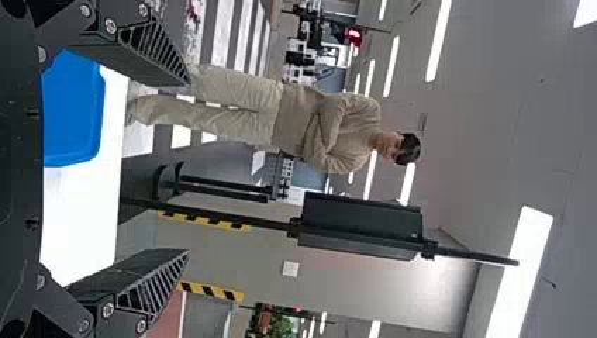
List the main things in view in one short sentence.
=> There is a standing person, a blue container, a white surface, black gripper jaws, a dark pole with a black panel, and bright ceiling lights.
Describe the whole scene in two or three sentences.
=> The view is sideways, showing a large indoor space with long bright lights on the ceiling. A dark-haired person in beige clothes stands with arms folded behind a white surface that holds a blue container. Black gripper jaws reach in from the edge of the image, and a dark pole with a black panel stands near the person.
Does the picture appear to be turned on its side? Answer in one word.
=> Yes
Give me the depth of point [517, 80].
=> The range from the camera to point [517, 80] is 2.34 meters.
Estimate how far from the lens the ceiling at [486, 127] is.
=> The ceiling at [486, 127] appears at a camera distance of 2.66 meters.
